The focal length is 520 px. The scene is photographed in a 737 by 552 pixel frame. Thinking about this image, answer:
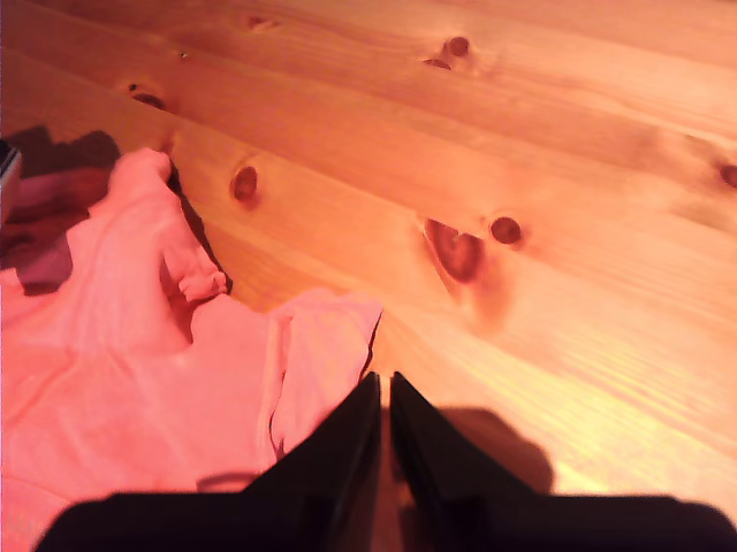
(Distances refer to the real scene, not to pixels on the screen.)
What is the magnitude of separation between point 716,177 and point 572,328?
0.103 metres

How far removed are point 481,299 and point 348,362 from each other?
0.070 m

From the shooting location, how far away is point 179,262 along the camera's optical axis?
27.1cm

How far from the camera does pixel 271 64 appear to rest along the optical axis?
349 mm

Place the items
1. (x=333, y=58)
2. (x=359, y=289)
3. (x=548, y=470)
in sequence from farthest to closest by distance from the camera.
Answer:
(x=333, y=58)
(x=359, y=289)
(x=548, y=470)

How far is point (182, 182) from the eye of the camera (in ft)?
1.049

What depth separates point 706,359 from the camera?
21.6 centimetres

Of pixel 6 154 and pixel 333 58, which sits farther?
pixel 333 58

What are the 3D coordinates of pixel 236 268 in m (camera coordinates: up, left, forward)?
(0.004, 0.075, 0.285)

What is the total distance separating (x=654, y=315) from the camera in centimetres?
22.8

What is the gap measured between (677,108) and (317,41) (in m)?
0.220

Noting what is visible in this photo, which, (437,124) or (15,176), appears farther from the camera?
(437,124)

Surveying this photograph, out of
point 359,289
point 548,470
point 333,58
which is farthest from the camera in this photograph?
point 333,58

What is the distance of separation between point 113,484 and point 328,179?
184 mm

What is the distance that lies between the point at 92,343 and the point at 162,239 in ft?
0.199

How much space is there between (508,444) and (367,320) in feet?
0.275

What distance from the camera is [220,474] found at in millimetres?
233

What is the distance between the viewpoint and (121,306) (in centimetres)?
26.0

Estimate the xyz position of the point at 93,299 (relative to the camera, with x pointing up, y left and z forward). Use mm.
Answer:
(-12, 141, 263)

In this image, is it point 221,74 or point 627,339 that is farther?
point 221,74

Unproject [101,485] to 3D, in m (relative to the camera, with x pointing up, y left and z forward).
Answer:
(-0.094, 0.122, 0.235)

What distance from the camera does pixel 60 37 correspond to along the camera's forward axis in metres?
0.416

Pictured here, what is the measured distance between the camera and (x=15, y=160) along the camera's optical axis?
0.234 metres
